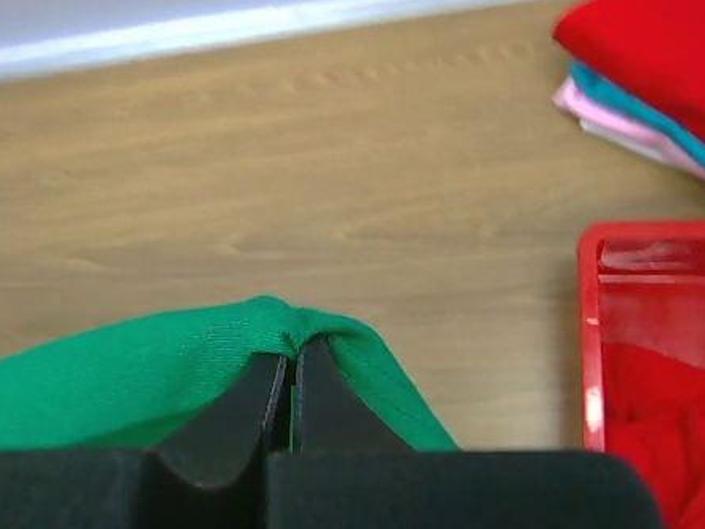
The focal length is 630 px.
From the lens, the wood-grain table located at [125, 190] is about 64.2 centimetres away.
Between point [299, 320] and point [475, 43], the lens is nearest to point [299, 320].
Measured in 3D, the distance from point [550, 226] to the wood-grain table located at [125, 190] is 42.0 centimetres.
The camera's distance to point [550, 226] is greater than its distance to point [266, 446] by 46.1 centimetres.
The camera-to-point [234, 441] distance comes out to 8.1 centimetres.
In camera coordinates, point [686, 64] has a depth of 47.1 centimetres.
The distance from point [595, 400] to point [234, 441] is 38.8 centimetres.
